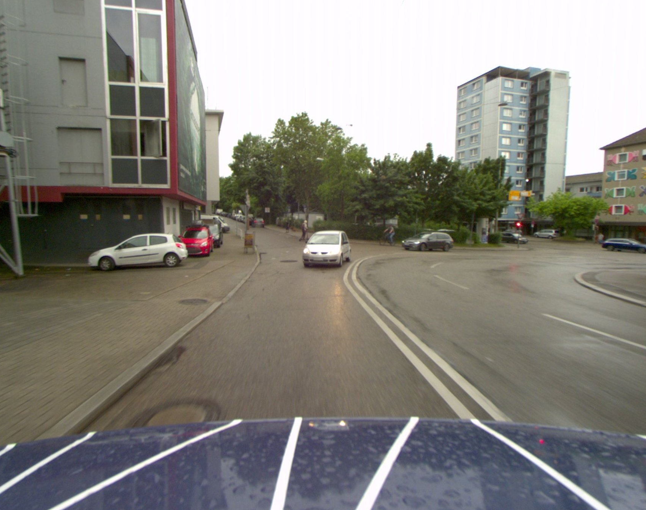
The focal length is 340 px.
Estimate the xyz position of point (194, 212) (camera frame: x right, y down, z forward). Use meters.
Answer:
(-11.34, -3.73, 29.14)

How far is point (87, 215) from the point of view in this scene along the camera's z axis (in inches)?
609

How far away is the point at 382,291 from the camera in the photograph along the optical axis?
9.38 metres

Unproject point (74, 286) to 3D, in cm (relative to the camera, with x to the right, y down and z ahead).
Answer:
(-806, 103, 1057)

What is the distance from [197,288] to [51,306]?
358 centimetres

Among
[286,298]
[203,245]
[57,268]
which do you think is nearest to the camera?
[286,298]

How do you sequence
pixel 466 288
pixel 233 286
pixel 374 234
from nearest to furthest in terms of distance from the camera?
1. pixel 466 288
2. pixel 233 286
3. pixel 374 234

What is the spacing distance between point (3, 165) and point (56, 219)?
15.4ft

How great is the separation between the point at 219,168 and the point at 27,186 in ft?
100

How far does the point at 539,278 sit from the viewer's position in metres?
13.7

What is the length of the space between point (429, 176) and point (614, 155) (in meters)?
41.0

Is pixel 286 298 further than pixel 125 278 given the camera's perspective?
No

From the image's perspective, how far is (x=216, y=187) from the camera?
4349cm

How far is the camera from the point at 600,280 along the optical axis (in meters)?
13.2

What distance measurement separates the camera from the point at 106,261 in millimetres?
14345

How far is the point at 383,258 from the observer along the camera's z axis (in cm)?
1840

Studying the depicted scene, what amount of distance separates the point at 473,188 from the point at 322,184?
16.5m

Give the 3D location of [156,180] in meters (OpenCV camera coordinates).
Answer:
(-7.71, -3.42, 15.18)

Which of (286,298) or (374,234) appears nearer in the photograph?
(286,298)

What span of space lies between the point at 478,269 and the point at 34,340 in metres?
14.9

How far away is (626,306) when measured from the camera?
8656 mm

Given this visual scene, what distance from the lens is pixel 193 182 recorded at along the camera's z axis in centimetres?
2064
